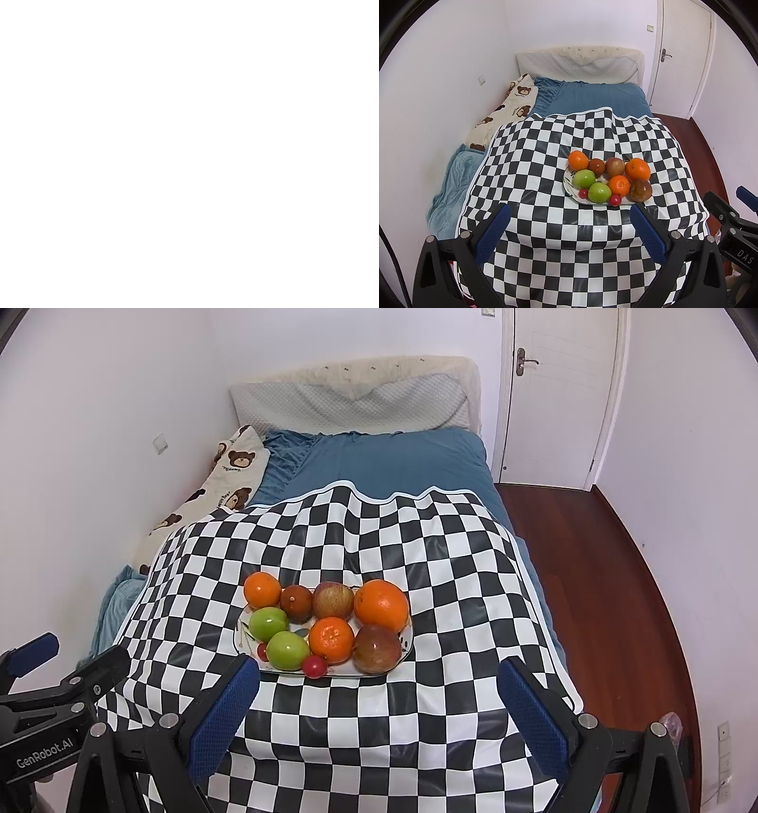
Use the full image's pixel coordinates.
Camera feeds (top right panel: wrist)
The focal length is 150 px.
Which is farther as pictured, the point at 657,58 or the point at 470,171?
the point at 657,58

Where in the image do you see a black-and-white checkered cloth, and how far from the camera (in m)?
(545, 154), 0.461 m

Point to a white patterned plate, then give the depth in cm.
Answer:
(568, 184), 42.1 cm

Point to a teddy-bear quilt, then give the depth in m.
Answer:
[507, 111], 1.218 m

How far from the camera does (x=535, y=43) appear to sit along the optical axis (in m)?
1.304

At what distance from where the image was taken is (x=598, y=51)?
1.275m

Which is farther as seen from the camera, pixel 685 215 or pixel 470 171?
pixel 470 171

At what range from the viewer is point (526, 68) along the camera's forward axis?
5.046 ft

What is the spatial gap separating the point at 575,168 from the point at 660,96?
1.999 meters

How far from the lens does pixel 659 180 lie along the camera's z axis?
1.338 feet

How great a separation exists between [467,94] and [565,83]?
1120 millimetres

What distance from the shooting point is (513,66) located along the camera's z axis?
4.742 feet

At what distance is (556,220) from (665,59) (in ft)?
6.661

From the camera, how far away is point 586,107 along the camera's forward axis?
122.9 cm

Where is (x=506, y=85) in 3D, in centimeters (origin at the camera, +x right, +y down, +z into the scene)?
(-72.7, -86.6, 141.2)

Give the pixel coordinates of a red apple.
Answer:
(614, 167)

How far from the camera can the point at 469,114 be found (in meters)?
0.979

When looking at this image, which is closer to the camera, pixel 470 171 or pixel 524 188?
pixel 524 188

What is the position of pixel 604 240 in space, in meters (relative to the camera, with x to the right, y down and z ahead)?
(0.090, 0.205, 0.323)

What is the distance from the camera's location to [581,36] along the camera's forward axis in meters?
1.207

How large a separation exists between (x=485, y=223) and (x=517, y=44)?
6.650 ft
